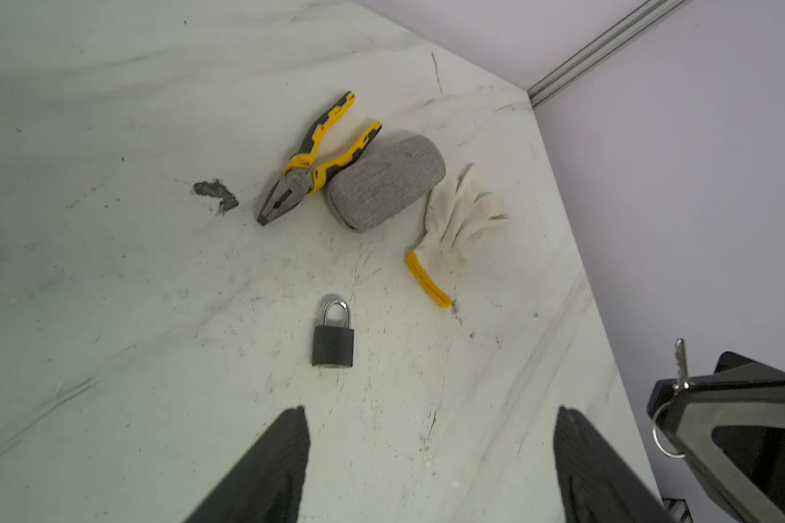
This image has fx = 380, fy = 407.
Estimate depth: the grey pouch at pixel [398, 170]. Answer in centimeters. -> 38.5 centimeters
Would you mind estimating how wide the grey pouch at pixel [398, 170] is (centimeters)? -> 6.4 centimeters
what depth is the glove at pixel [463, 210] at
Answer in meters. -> 0.478 meters
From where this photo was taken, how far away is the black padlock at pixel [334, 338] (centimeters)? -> 30.5 centimeters
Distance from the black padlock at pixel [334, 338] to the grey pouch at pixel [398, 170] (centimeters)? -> 16.2 centimeters
